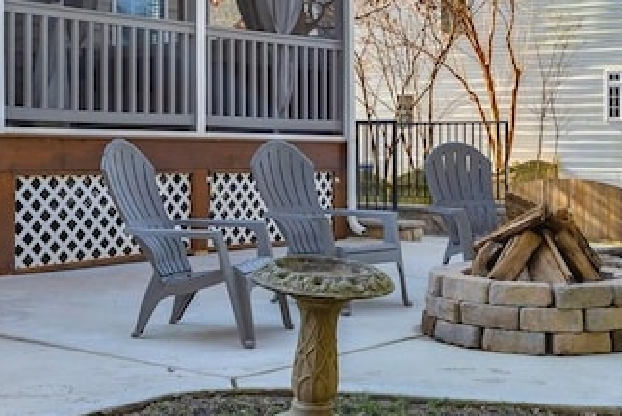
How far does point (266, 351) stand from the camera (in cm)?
431

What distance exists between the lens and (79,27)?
7.40 metres

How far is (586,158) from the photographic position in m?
17.4

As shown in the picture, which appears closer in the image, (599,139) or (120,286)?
(120,286)

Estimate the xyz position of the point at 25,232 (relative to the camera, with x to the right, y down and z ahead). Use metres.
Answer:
(-1.93, 0.16, 6.88)

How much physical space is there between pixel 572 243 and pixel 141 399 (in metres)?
2.12

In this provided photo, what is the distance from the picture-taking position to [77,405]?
11.0 feet

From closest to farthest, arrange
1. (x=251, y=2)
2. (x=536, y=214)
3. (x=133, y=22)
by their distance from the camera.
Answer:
(x=536, y=214), (x=133, y=22), (x=251, y=2)

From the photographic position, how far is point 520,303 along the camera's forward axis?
170 inches

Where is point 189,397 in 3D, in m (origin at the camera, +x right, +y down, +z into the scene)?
(-0.41, 0.64, 3.48)

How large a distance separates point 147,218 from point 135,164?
29cm

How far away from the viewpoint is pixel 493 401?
345 cm

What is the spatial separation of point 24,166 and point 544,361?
3975mm

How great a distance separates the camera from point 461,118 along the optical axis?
17734mm

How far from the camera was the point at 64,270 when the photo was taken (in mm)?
7028

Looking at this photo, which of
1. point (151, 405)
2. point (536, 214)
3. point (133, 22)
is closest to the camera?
point (151, 405)

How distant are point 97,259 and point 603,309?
415 centimetres

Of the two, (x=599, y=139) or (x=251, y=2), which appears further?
(x=599, y=139)

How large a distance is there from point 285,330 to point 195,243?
10.9ft

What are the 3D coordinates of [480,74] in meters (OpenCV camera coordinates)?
(2.98, -2.35, 17.56)

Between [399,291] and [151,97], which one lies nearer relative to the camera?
[399,291]

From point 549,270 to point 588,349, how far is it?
0.41 m

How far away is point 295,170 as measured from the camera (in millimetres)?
5533
